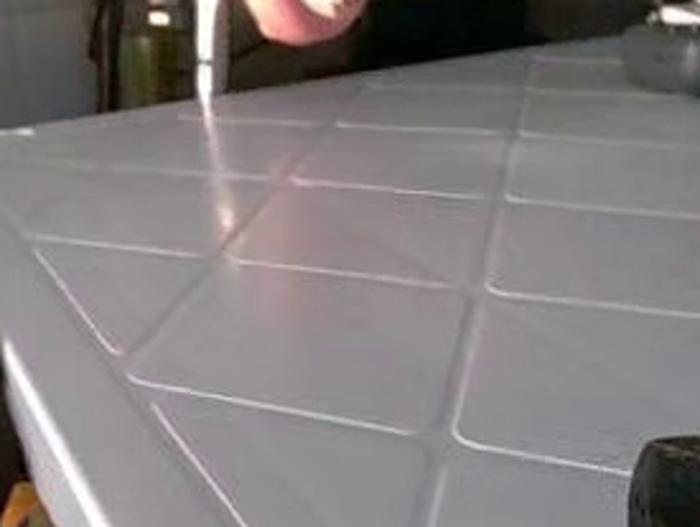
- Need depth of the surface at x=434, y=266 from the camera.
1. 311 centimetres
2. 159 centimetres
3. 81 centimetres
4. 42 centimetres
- 4
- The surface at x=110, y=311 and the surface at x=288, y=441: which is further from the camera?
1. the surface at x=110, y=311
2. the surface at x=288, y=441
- 1
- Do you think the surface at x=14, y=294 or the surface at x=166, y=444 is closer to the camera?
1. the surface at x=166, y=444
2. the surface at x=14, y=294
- 1
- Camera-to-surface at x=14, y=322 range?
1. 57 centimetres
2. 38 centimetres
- 2
